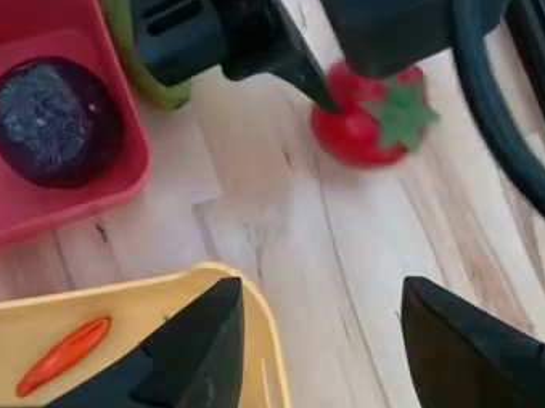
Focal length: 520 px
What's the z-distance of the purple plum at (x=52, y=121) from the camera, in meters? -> 0.247 meters
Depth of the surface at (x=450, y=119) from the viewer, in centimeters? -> 34.6 centimeters
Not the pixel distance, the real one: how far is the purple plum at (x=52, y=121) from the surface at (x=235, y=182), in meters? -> 0.109 meters
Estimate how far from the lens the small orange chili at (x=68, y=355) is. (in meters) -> 0.271 meters
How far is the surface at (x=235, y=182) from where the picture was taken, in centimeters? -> 31.4 centimeters
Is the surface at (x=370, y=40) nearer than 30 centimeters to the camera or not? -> Yes
